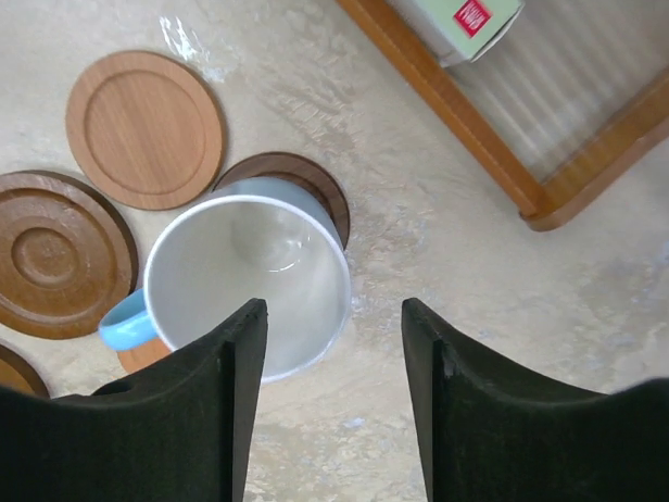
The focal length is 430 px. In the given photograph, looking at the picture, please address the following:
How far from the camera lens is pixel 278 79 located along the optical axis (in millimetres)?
250

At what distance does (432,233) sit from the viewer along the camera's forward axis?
0.28m

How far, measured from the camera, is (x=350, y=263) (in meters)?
0.29

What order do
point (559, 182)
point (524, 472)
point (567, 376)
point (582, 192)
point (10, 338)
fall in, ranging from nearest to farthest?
point (524, 472) < point (582, 192) < point (559, 182) < point (10, 338) < point (567, 376)

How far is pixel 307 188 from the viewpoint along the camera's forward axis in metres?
0.27

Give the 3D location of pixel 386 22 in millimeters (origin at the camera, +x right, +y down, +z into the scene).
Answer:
(26, -117, 219)

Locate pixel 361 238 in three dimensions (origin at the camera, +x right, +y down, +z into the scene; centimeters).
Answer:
(1.7, -0.8, 28.1)

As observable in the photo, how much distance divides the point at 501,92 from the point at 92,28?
0.24 metres

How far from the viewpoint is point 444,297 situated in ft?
0.97

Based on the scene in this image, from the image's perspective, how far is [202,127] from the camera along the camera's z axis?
0.819ft

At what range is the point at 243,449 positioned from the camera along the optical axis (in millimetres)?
113

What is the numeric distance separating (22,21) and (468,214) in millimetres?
281

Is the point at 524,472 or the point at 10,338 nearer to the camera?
the point at 524,472

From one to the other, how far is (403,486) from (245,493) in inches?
5.10

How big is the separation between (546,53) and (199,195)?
8.86 inches

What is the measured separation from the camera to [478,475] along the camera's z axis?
0.231 feet

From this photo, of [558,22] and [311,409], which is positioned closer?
[558,22]

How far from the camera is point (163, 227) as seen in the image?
0.894 ft

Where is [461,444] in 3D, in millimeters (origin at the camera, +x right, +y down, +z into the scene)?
(24, 37, 80)

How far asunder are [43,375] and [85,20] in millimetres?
236

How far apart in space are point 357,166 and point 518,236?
119 mm

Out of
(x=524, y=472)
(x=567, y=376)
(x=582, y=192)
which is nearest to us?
(x=524, y=472)

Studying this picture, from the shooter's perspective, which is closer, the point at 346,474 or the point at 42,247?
the point at 42,247
